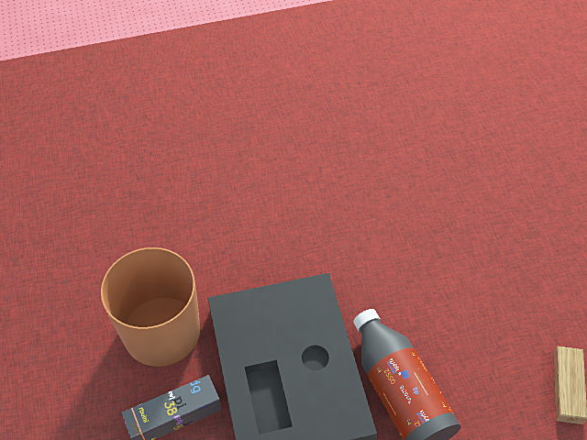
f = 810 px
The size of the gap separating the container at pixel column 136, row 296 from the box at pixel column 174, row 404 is 4.4 cm.
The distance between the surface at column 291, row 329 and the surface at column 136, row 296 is 19.9 cm.
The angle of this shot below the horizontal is 56°.
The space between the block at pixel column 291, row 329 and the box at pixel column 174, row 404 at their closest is 0.9 cm.
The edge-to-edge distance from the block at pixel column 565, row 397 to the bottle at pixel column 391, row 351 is 12.0 cm.
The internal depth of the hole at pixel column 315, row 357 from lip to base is 1.1 cm.
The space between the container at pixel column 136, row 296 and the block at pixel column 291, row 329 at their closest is 1.4 cm.
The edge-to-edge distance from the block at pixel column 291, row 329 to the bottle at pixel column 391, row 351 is 0.6 cm.
